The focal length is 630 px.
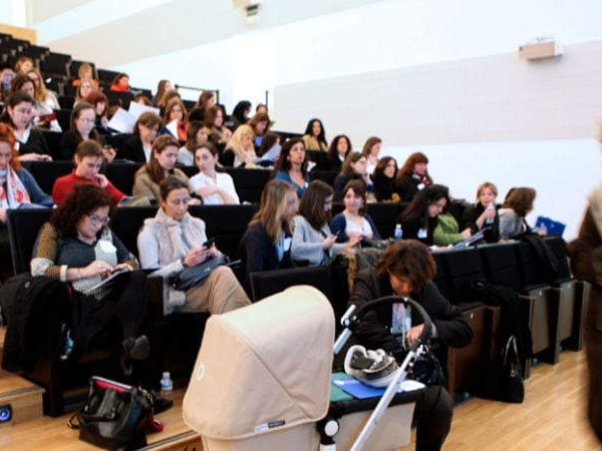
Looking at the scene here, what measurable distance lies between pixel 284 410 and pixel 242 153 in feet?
15.4

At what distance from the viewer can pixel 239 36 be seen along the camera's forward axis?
412 inches

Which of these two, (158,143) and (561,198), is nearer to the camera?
(158,143)

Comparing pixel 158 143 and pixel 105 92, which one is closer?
pixel 158 143

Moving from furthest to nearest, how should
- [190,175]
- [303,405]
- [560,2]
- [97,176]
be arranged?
[560,2], [190,175], [97,176], [303,405]

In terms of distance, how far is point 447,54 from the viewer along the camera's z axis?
795cm

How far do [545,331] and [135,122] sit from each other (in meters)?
3.89

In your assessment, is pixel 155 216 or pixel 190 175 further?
pixel 190 175

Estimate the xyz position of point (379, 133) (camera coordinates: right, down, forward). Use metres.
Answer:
(1.10, -1.28, 8.81)

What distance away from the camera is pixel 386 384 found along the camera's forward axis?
2173 millimetres

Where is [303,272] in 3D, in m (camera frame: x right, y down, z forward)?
(0.01, 0.23, 3.11)

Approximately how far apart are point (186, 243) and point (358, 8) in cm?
630

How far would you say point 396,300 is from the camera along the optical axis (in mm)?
2275

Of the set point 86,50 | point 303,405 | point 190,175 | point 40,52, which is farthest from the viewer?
point 86,50

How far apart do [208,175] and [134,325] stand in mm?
2100

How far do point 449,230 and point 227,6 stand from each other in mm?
6798

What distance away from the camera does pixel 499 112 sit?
753 cm

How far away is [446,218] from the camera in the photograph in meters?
5.52

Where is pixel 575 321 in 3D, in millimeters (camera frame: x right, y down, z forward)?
(2126, 743, 4876)

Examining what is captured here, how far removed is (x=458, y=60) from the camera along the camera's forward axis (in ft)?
25.8

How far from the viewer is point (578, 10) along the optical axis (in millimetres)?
6777

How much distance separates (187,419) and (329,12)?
8246 millimetres

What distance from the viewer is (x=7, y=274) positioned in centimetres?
348
